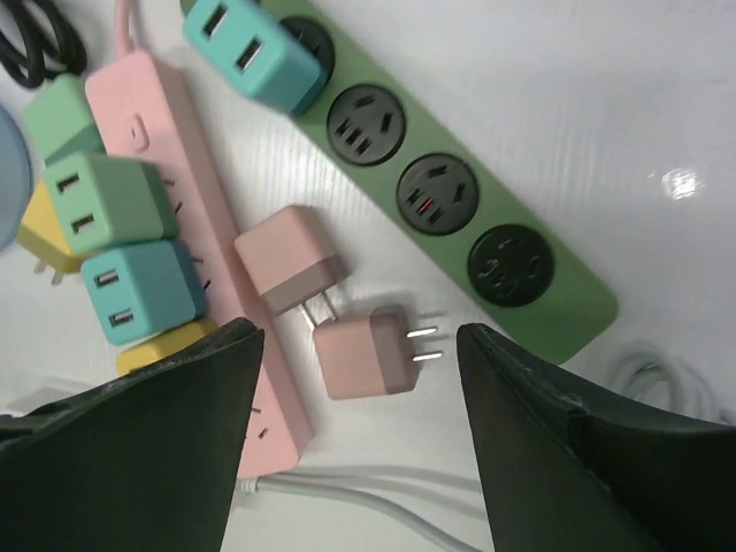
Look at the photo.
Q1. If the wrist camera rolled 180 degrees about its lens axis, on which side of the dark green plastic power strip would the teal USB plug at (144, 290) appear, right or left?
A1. right

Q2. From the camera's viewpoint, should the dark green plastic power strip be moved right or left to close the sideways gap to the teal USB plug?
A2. left

